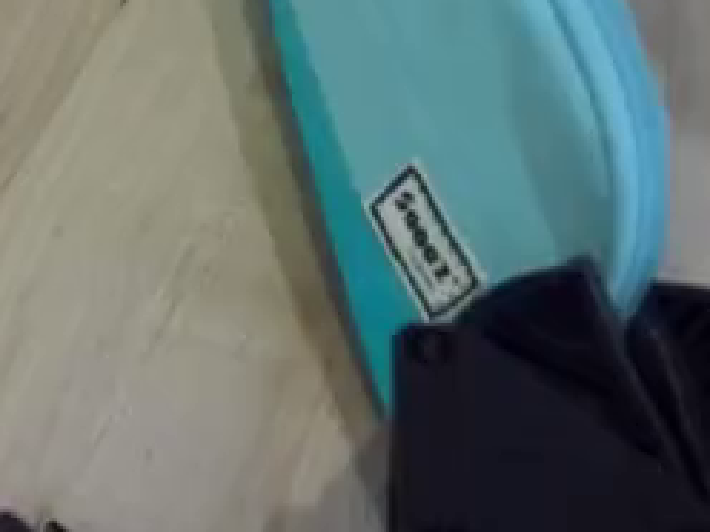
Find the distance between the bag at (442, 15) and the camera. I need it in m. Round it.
About 0.22 m from the camera.
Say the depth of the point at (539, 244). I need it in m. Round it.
About 0.21 m.
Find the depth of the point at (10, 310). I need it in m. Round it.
It's roughly 0.25 m from the lens.
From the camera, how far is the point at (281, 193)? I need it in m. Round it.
About 0.29 m.
